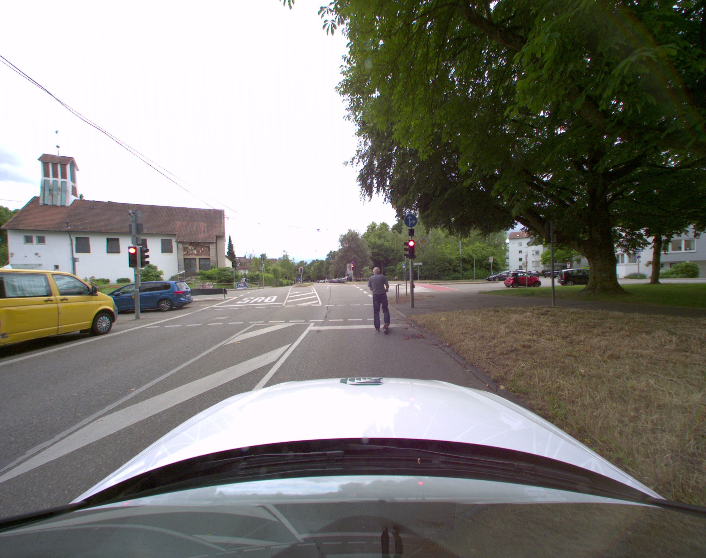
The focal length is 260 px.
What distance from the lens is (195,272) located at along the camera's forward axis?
3640 centimetres

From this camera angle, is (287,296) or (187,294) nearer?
(187,294)

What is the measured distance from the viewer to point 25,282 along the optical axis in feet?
20.3

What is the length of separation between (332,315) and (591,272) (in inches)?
469

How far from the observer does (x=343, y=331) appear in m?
7.61

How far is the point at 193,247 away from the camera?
42.3 metres

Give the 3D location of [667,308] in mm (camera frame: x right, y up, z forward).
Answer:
(9132, -903, 7787)

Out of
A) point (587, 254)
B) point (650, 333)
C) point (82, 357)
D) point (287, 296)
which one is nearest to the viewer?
point (650, 333)

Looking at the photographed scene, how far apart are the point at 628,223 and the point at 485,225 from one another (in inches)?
320

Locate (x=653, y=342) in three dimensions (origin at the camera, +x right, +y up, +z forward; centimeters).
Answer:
(450, -98, 403)

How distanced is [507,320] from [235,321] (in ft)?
28.8

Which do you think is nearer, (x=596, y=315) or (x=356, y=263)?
(x=596, y=315)

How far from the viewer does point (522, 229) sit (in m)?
13.5

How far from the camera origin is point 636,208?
13.1m

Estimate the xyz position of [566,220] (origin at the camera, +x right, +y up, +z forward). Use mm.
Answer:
(11165, 3002, 14107)

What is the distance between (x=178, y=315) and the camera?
479 inches

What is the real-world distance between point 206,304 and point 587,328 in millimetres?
17948

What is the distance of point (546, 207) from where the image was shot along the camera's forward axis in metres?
14.3

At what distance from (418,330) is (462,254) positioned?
38.5 meters

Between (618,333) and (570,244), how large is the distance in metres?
9.76

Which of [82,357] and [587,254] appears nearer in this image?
[82,357]

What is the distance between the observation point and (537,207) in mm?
13835

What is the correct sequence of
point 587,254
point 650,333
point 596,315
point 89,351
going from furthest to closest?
point 587,254 → point 596,315 → point 89,351 → point 650,333
